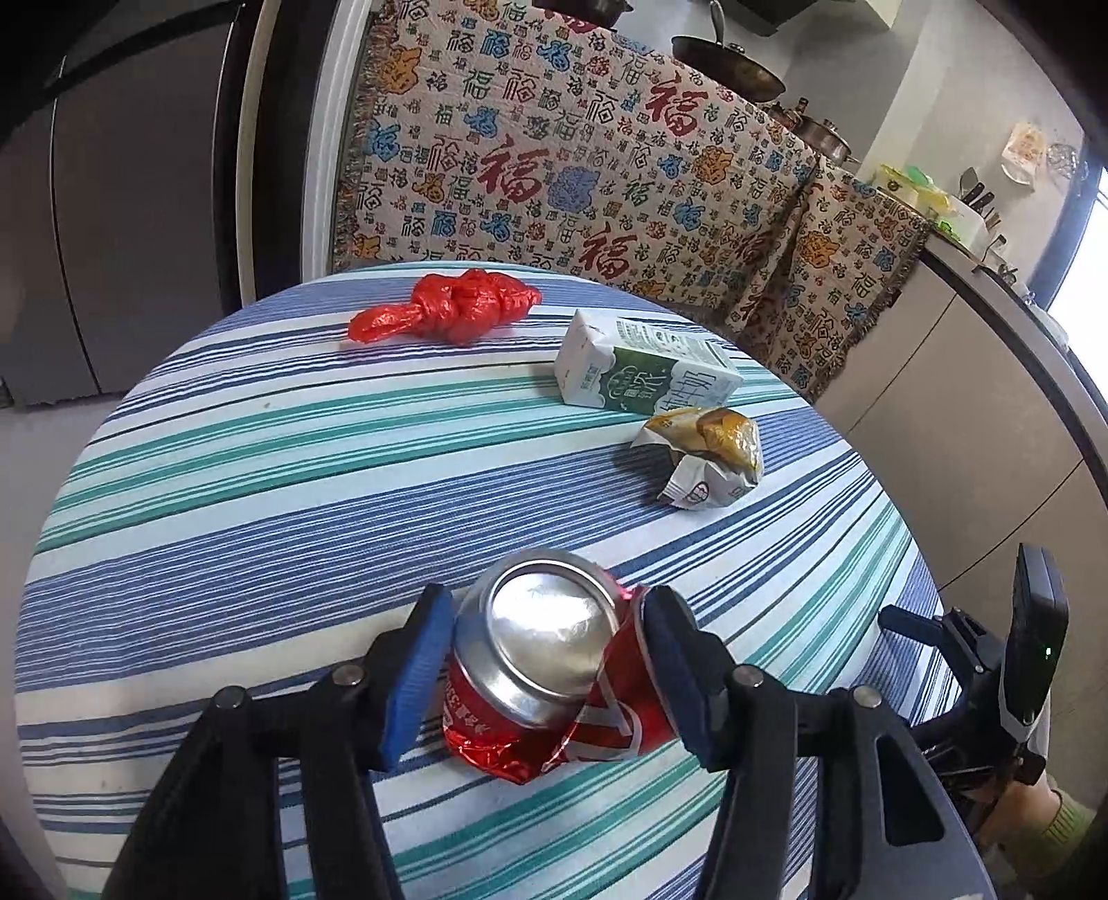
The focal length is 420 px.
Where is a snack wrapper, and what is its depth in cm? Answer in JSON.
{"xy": [713, 445], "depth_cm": 20.7}
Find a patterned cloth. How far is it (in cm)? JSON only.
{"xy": [540, 138], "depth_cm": 55.7}
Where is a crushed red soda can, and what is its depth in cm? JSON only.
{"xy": [548, 673], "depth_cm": 10.3}
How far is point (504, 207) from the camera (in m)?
0.659
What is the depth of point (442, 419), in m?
0.216
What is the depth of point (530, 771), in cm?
10.0
